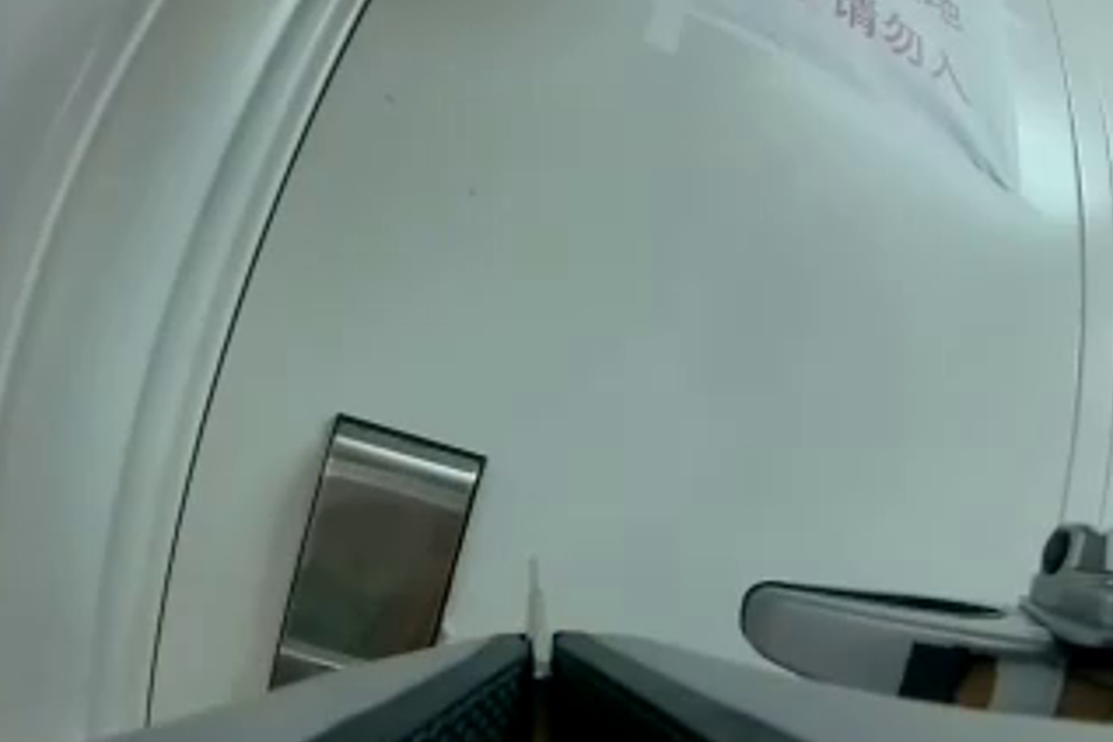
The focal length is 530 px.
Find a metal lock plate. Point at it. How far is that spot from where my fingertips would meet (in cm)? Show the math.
Where the fingertips would meet: at (552, 635), depth ≈ 11.0 cm
Metal lock plate: at (376, 551), depth ≈ 22.0 cm
Ahead = object depth − fingertip depth = 22.0 − 11.0 = 11.0 cm
Right of the fingertips ≈ -6.9 cm
Down from the fingertips ≈ 1.5 cm
Distance = √(ahead² + right² + down²) = √(11.0² + (-6.9)² + 1.5²) = 13.1 cm
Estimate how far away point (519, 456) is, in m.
0.24
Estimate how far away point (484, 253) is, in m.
0.24
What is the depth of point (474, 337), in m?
0.24
